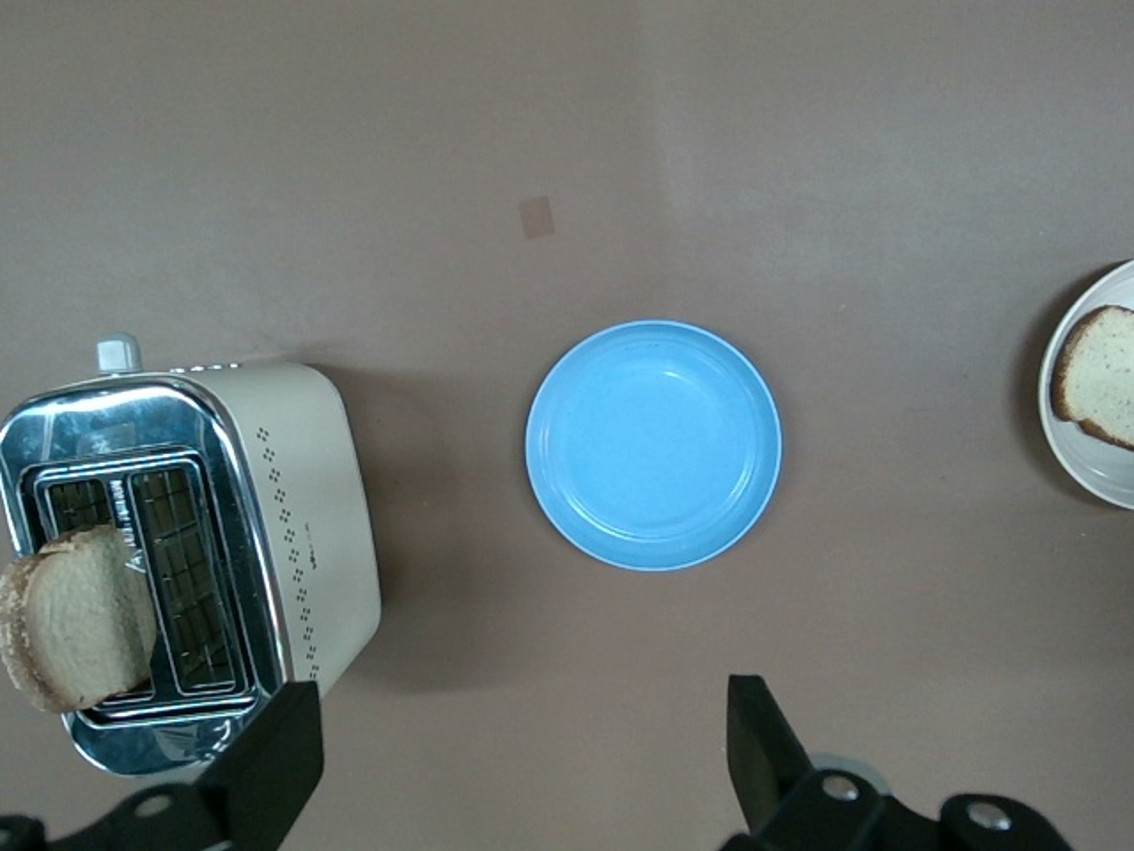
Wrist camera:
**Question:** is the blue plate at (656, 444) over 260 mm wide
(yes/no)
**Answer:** no

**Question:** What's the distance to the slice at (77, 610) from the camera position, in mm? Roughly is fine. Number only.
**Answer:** 390

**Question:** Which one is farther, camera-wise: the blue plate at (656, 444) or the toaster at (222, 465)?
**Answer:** blue plate

